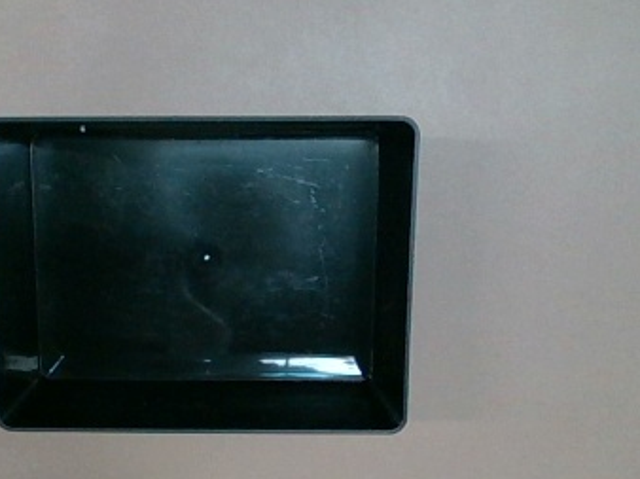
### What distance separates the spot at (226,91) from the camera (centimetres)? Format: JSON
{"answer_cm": 62.4}

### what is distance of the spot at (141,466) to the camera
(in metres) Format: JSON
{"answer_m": 0.660}

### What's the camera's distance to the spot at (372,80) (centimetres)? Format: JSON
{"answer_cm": 63.4}

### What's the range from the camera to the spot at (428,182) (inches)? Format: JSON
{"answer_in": 25.6}

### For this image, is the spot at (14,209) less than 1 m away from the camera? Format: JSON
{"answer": true}

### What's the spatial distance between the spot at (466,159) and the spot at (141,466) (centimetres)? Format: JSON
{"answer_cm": 40.2}

